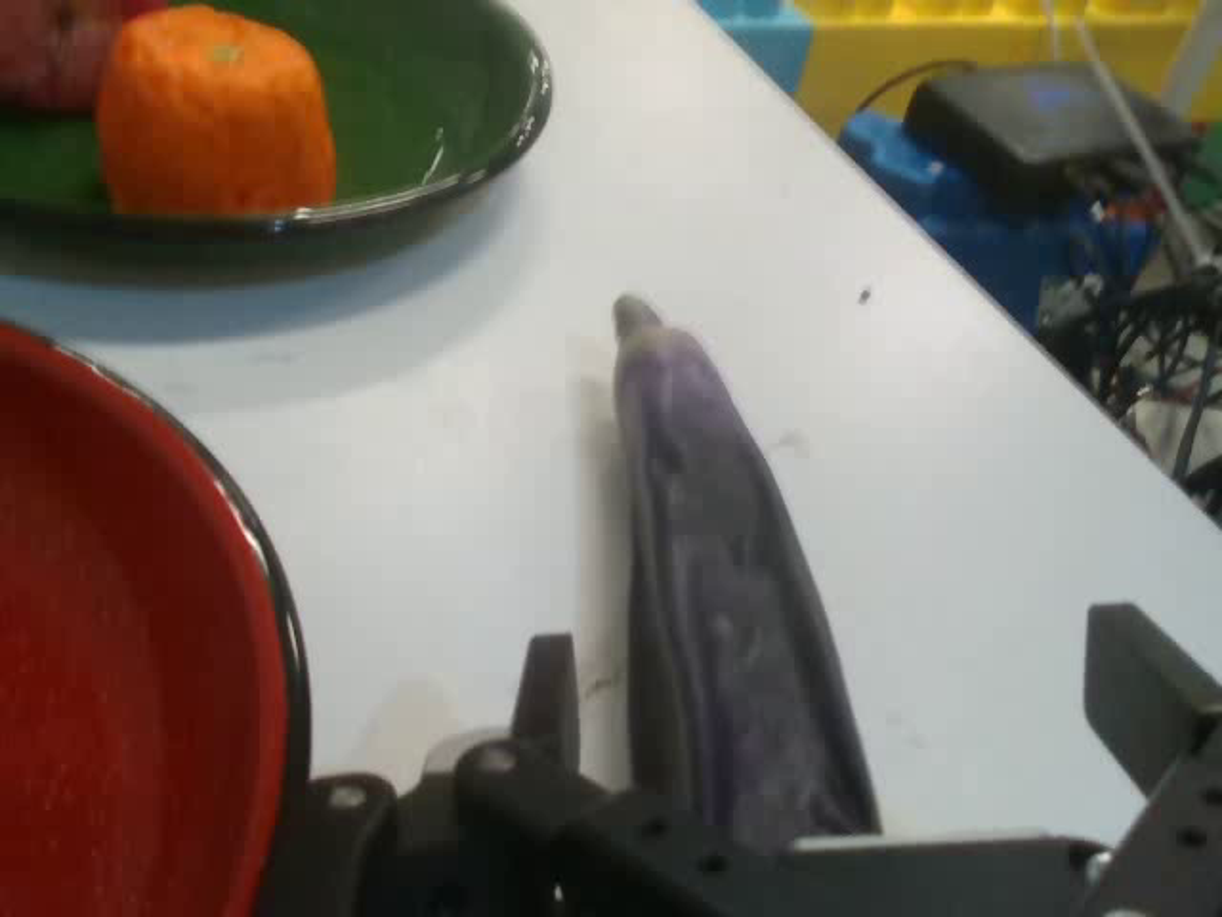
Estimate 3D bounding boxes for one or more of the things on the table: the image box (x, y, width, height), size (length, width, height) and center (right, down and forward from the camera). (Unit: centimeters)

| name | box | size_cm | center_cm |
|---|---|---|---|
| purple eggplant | [615, 296, 265, 556] | [15.4, 3.8, 3.4] | [1.7, 2.1, 26.3] |

